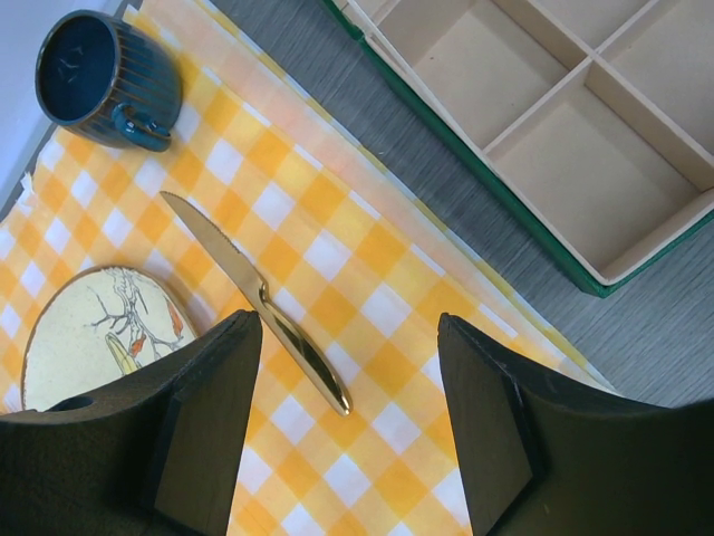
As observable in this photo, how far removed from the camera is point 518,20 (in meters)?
0.238

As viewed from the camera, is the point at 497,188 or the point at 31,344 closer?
the point at 497,188

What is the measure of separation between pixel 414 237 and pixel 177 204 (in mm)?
183

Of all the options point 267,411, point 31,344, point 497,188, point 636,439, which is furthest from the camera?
point 31,344

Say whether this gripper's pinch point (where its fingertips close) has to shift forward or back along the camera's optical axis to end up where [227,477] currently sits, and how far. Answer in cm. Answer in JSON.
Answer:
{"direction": "back", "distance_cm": 3.9}

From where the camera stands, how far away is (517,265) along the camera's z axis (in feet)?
0.815

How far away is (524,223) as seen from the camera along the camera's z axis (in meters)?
0.228

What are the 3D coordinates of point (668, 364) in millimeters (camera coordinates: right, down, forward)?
(159, 48, 222)

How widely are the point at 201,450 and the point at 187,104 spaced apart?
0.298m

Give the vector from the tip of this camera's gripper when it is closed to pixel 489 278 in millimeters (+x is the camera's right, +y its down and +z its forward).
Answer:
(78, -13, 101)

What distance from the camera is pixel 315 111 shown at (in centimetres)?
28.9

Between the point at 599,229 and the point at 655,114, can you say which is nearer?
the point at 655,114

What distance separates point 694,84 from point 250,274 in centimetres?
27.5

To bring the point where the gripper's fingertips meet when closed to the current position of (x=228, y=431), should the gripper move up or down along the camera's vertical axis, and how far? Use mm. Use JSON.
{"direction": "down", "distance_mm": 23}

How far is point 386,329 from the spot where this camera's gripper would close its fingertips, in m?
0.124

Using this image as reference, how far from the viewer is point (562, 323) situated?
0.240 meters

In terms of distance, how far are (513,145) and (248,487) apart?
0.925ft

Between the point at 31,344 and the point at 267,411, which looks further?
the point at 31,344

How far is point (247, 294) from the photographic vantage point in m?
0.305

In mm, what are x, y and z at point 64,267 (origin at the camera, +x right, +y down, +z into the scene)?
(-251, -2, 370)

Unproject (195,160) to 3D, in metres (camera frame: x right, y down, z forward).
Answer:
(-0.120, -0.081, 0.322)

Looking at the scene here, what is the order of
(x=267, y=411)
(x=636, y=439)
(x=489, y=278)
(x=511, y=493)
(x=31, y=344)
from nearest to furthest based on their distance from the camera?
(x=636, y=439) → (x=511, y=493) → (x=489, y=278) → (x=267, y=411) → (x=31, y=344)

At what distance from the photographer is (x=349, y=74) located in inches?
11.21

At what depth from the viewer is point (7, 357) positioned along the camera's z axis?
397 mm

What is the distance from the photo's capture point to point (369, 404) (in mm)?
274

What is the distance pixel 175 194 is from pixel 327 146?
128 mm

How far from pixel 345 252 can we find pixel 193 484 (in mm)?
201
